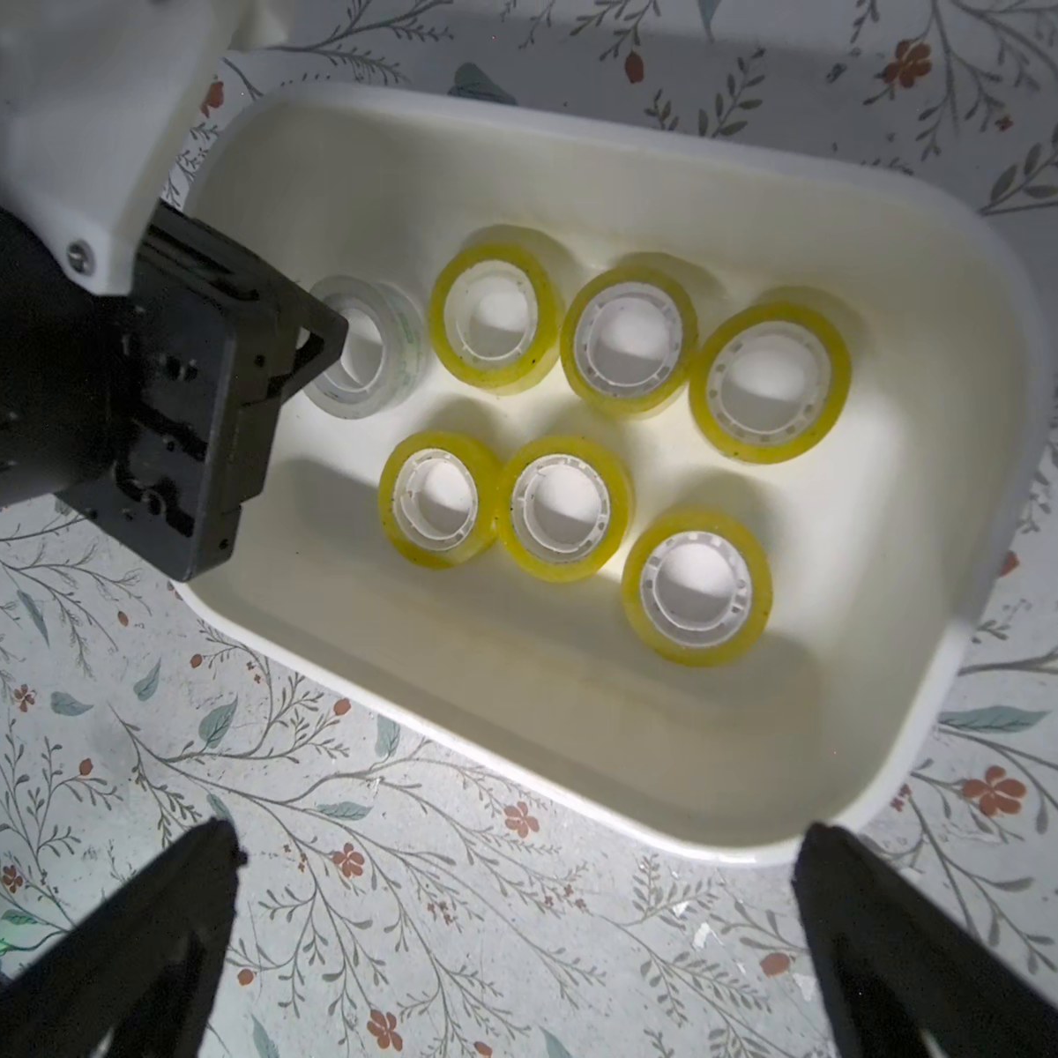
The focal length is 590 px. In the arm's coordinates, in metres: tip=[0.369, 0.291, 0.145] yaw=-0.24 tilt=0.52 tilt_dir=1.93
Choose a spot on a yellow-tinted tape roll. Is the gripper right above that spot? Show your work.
Yellow-tinted tape roll: pixel (699, 629)
Going straight down, the gripper lands at: (640, 653)
Offset right in the image ≈ 0.021 m
Offset up in the image ≈ 0.011 m
Image right, in the arm's axes = (cos(yaw), sin(yaw)) = (cos(-0.24), sin(-0.24)) = (0.971, -0.238)
Image up, in the arm's axes = (-sin(yaw), cos(yaw)) = (0.238, 0.971)
Move = offset right · image right + offset up · image up = 0.021 · (0.971, -0.238) + 0.011 · (0.238, 0.971) = (0.023, 0.006) m
Goal = tip + move = (0.369, 0.291) + (0.023, 0.006) = (0.392, 0.297) m
Distance to move = √(0.023² + 0.006²) = 0.024 m
Lined up (within 0.02 m)? 0.024 ≥ 0.02, so no
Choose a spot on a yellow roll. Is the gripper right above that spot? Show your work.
Yellow roll: pixel (757, 428)
Going straight down, the gripper lands at: (640, 653)
Offset right in the image ≈ 0.038 m
Offset up in the image ≈ 0.075 m
Image right, in the arm's axes = (cos(yaw), sin(yaw)) = (cos(-0.24), sin(-0.24)) = (0.971, -0.238)
Image up, in the arm's axes = (-sin(yaw), cos(yaw)) = (0.238, 0.971)
Move = offset right · image right + offset up · image up = 0.038 · (0.971, -0.238) + 0.075 · (0.238, 0.971) = (0.055, 0.064) m
Goal = tip + move = (0.369, 0.291) + (0.055, 0.064) = (0.424, 0.355) m
Distance to move = √(0.055² + 0.064²) = 0.084 m
Lined up (within 0.02 m)? 0.084 ≥ 0.02, so no
